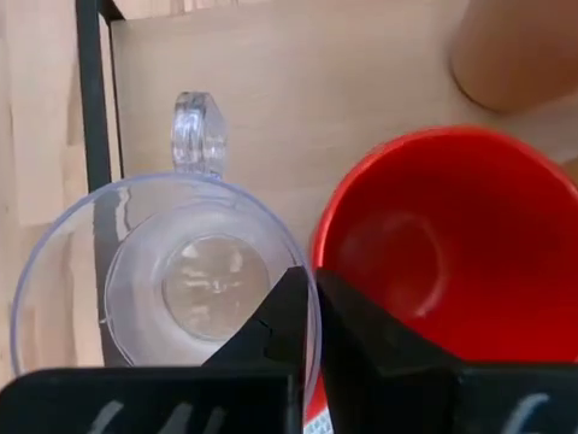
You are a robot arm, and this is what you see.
The camera is separated from pixel (340, 335) by 0.075m.
The camera sees pixel (363, 104) at a depth of 0.214m.
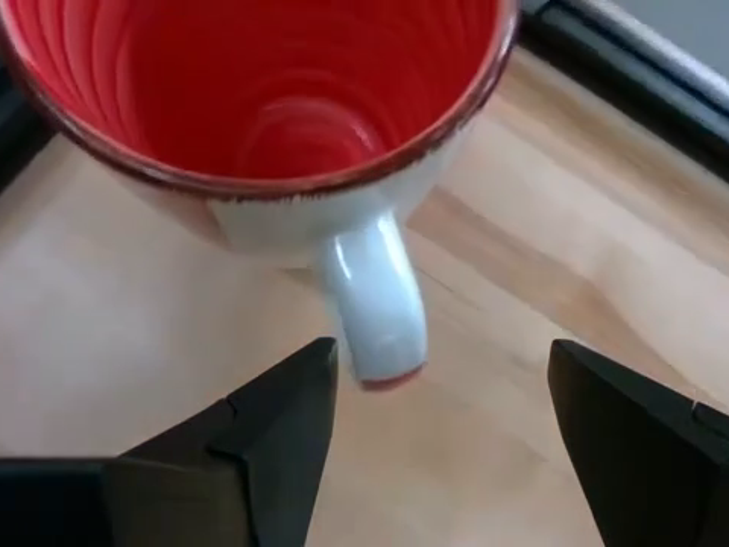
The camera is separated from pixel (386, 300) by 0.093m.
The camera sees the white handle at (377, 301) at a depth of 0.093m.
